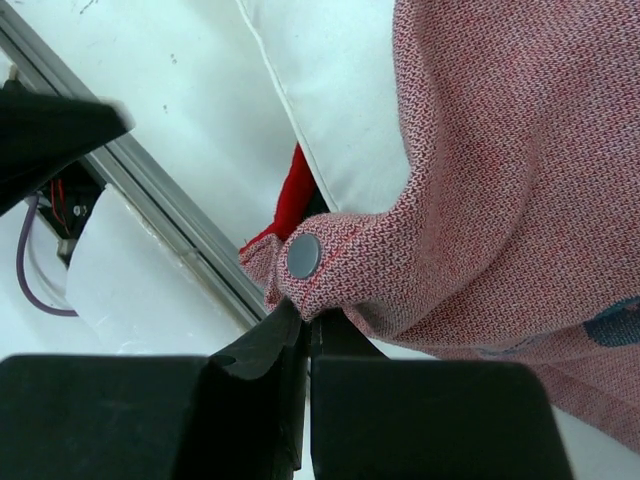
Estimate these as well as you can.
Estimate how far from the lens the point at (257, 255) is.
162 mm
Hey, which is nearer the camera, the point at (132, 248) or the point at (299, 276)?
the point at (299, 276)
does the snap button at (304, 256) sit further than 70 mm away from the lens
yes
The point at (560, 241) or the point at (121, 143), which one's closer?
the point at (560, 241)
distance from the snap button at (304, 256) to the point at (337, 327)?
24 mm
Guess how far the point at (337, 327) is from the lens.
94 mm
